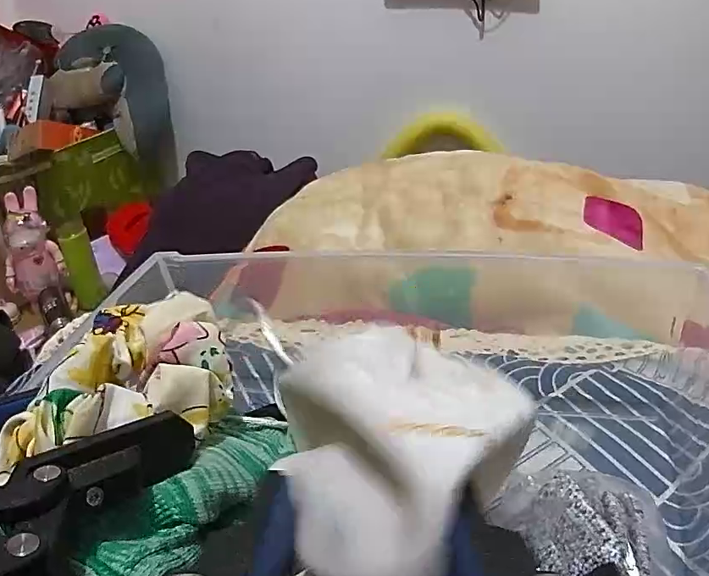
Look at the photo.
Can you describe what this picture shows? A blurry white cloth item is in front of the camera above a clear plastic box, with colourful fabrics around it and a cluttered room behind.
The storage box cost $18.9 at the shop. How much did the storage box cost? $18.9
distance from the white drawstring pouch seen at (x=400, y=452) to pixel (x=566, y=303)? about 131mm
What is the distance between the floral cloth seen at (x=130, y=368) and pixel (x=447, y=440), measured point to point? about 102mm
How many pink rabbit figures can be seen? One
From where the camera stands, is the floral cloth seen at (x=130, y=368) or pixel (x=325, y=298) closer? the floral cloth seen at (x=130, y=368)
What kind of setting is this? A cluttered room indoors
